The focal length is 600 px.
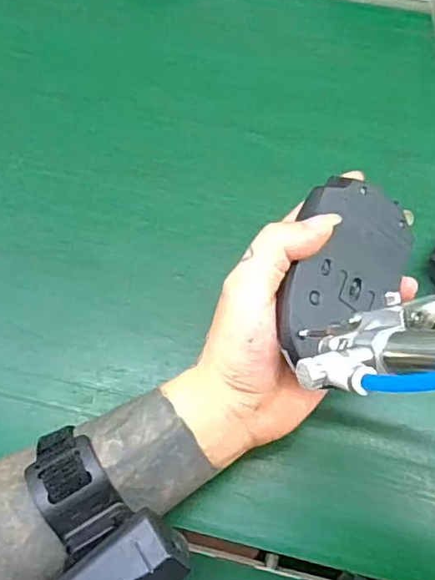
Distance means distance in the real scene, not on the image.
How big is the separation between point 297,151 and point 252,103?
5.0 cm

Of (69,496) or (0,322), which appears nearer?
(69,496)

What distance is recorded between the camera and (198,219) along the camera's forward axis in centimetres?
42.2

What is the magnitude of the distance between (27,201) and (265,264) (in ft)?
0.72

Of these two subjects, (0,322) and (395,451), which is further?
(0,322)

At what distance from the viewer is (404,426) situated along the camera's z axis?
362mm

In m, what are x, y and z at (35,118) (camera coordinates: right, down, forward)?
(-0.134, -0.124, 0.463)

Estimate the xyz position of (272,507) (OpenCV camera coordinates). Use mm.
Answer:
(33, 130, 347)

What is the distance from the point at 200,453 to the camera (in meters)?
0.30

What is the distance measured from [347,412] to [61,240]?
0.22 meters

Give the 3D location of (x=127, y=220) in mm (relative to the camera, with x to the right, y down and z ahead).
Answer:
(-62, -46, 425)

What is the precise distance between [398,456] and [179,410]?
0.15m

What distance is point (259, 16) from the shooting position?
47.6 centimetres

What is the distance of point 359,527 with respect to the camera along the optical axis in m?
0.34

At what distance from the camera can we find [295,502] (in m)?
0.35

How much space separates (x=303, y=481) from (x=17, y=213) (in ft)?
0.87

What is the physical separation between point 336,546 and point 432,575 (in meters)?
0.06

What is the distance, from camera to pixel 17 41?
486mm

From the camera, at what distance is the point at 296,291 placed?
0.29m

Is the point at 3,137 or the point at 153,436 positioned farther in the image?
the point at 3,137

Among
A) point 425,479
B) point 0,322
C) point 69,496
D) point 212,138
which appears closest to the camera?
point 69,496

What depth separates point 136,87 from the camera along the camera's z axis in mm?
467

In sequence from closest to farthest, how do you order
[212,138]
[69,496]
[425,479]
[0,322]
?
1. [69,496]
2. [425,479]
3. [0,322]
4. [212,138]
